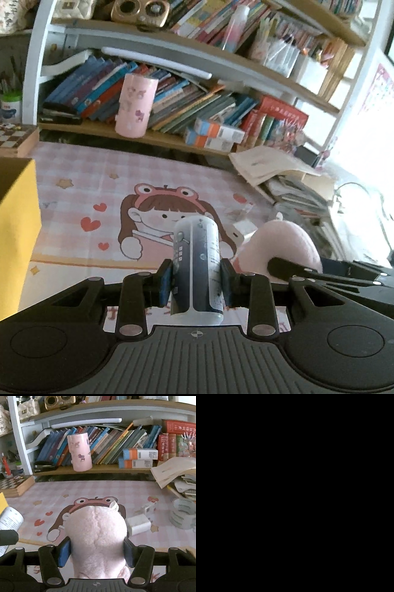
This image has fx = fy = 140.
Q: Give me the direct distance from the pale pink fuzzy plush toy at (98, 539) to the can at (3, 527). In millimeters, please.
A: 120
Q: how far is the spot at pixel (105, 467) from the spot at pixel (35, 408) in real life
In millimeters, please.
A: 435
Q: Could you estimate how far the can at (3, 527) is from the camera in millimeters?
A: 144
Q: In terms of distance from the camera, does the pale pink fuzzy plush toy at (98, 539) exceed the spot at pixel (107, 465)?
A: No
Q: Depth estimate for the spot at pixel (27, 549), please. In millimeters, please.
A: 299
